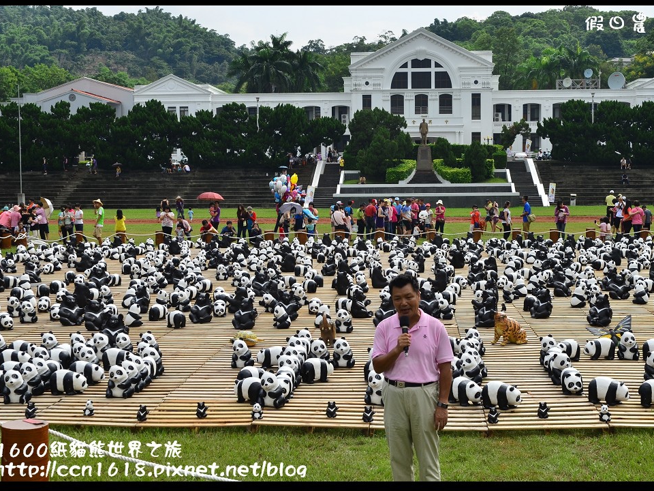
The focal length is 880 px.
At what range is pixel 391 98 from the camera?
77.1m

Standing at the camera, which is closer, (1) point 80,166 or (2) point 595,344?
(2) point 595,344

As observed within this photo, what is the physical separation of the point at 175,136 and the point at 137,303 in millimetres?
47307

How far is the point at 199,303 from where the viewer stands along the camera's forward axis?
1651 cm

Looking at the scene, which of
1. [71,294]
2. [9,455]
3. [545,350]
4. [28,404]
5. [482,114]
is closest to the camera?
[9,455]

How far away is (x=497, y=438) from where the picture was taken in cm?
948

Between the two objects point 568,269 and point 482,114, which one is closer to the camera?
point 568,269

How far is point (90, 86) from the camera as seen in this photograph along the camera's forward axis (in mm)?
80078

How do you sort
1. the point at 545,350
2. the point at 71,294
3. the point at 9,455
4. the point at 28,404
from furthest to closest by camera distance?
the point at 71,294 → the point at 545,350 → the point at 28,404 → the point at 9,455

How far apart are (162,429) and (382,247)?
18.4m

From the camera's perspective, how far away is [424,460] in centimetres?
709

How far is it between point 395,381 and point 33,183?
54.8 m

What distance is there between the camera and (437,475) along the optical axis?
7.09m

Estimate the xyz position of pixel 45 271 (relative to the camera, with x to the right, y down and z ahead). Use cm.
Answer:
(-739, 67, 2321)

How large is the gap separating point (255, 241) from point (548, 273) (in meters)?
11.5

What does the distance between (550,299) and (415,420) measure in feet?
33.6

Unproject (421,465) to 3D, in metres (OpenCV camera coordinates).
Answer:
(0.76, 1.77, 7.10)

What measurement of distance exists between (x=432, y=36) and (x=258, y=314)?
62.4 meters

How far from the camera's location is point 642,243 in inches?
980

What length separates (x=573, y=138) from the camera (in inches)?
2386

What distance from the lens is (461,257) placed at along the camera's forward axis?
23.2m

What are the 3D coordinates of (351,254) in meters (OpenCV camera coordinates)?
(0.68, 0.26, 24.89)

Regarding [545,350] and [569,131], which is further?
[569,131]
